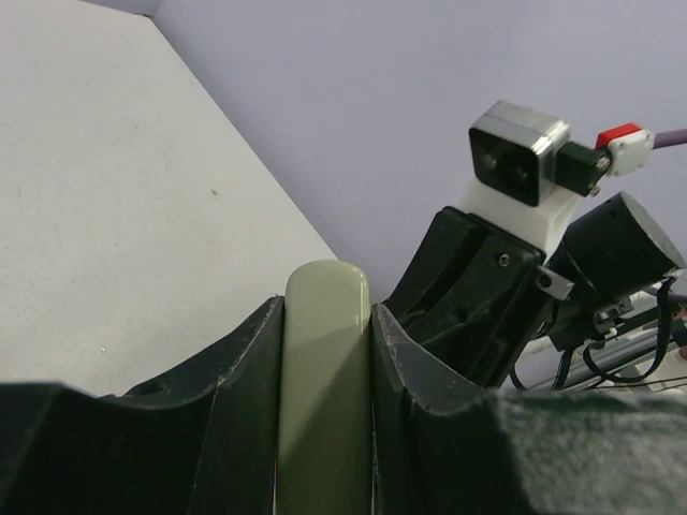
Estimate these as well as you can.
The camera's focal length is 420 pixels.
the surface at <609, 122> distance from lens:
64 centimeters
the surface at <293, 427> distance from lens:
12 centimeters
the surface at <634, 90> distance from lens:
61 centimeters
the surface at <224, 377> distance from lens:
8 centimeters
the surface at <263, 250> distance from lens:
66 centimeters
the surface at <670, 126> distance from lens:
61 centimeters
